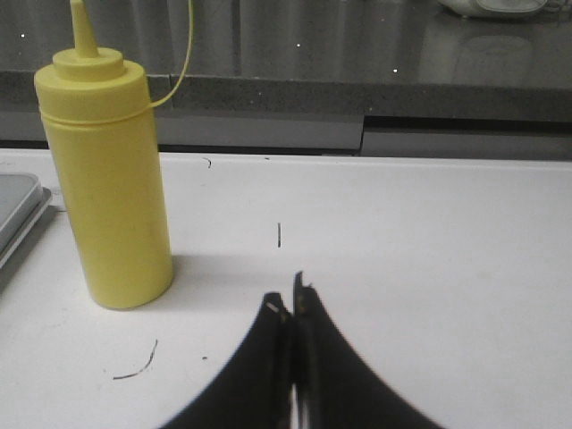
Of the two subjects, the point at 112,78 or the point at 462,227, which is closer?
the point at 112,78

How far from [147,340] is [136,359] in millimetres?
15

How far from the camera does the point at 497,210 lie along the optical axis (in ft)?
1.489

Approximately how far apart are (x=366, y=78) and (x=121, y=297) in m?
0.356

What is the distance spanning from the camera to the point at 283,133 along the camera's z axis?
54.2 centimetres

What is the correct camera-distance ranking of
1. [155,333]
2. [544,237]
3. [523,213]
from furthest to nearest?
[523,213], [544,237], [155,333]

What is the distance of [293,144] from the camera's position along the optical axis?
551 mm

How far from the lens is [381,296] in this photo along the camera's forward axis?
342 millimetres

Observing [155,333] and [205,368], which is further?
[155,333]

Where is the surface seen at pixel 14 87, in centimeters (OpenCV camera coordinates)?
(-29.8, -13.0, 49.2)

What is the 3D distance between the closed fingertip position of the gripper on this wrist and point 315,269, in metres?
0.252

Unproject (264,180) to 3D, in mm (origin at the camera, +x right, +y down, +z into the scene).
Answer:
(-20, -27, 492)

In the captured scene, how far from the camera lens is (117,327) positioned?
30.6cm

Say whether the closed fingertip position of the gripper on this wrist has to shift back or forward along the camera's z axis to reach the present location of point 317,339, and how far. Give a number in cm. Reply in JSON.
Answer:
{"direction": "back", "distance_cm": 3.0}

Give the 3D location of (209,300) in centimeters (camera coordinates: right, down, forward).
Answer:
(-5.5, 7.2, 33.0)

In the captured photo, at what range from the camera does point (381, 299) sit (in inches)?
13.30

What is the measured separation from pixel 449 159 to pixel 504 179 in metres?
0.067

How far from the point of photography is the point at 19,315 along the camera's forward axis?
1.021 feet

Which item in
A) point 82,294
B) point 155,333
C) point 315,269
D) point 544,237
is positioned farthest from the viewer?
point 544,237

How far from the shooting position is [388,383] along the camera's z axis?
276 millimetres

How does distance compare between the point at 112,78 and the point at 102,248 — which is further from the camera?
the point at 102,248

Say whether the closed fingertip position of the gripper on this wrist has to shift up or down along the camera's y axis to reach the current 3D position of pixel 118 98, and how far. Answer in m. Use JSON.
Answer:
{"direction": "up", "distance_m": 0.091}

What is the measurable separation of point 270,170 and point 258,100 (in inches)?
3.16

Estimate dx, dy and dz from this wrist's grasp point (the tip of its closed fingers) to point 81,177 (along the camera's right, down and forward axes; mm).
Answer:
(-121, -48, 143)

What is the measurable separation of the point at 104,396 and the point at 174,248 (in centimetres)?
14.3

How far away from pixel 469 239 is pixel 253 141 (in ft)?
0.898

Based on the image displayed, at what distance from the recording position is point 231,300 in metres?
0.331
